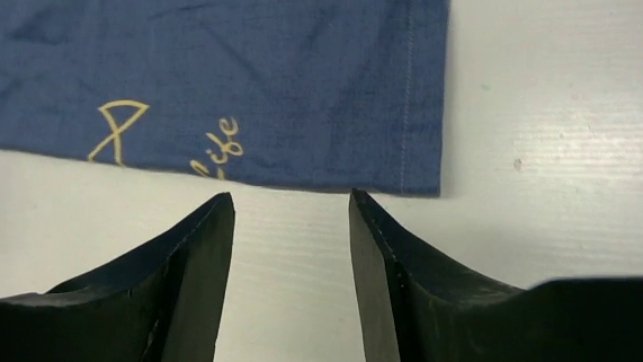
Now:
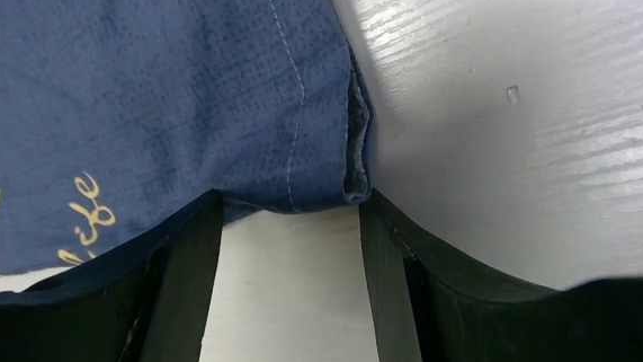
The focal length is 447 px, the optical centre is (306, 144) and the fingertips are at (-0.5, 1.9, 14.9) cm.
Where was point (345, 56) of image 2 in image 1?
[440, 111]
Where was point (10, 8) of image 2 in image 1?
[245, 5]
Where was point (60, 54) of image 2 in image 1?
[264, 43]
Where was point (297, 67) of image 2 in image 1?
[409, 106]
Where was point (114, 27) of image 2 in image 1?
[311, 44]
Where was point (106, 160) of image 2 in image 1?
[254, 115]
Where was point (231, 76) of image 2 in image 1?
[365, 97]
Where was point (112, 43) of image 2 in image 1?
[305, 51]
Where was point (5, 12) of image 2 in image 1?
[239, 6]
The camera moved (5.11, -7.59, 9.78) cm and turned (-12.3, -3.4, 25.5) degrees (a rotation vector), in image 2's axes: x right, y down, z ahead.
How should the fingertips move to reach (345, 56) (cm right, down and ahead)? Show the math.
Same point in image 1: (440, 111)
Lens distortion: small
Corrected for the turn = (440, 111) rotated by (12.3, 3.4, -25.5) degrees = (425, -53)
Shift in y = -53 - 56 = -109 px
Pixels from centre = -53 - 144 = -197 px
Depth = (focal length · move down - pixels from centre · move ahead) / shift = (447 · (-7.59) - (-197) · 9.78) / (-109) = (-3392.73 - (-1926.66)) / (-109) = -1466.07 / (-109) = 13.5 cm
Right of the camera = (x - centre x) · depth / focal length = (345 - 306) · 13.5 / 447 = 1.2 cm
Down from the camera = (y - centre y) · depth / focal length = (56 - 144) · 13.5 / 447 = -2.7 cm
Offset = (right, down, depth) - fingertips = (1.2, -2.7, 13.5) - (-0.5, 1.9, 14.9) = (1.7, -4.6, -1.4) cm
Between the fingers? no
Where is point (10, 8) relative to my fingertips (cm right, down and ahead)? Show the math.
Same point in image 1: (245, 5)
Lens distortion: small
Corrected for the turn = (245, 5) rotated by (12.3, 3.4, -25.5) degrees = (187, -65)
Shift in x = 187 - 10 = 177 px
Pixels from centre = 187 - 306 = -119 px
Depth = (focal length · move right - pixels from centre · move ahead) / shift = (447 · 5.11 - (-119) · 9.78) / 177 = (2284.17 - (-1163.82)) / 177 = 3447.99 / 177 = 19.5 cm
Right of the camera ≈ -13.1 cm
Down from the camera ≈ -6.0 cm
Offset = (right, down, depth) - fingertips = (-13.1, -6.0, 19.5) - (-0.5, 1.9, 14.9) = (-12.6, -7.9, 4.6) cm
Between the fingers? no
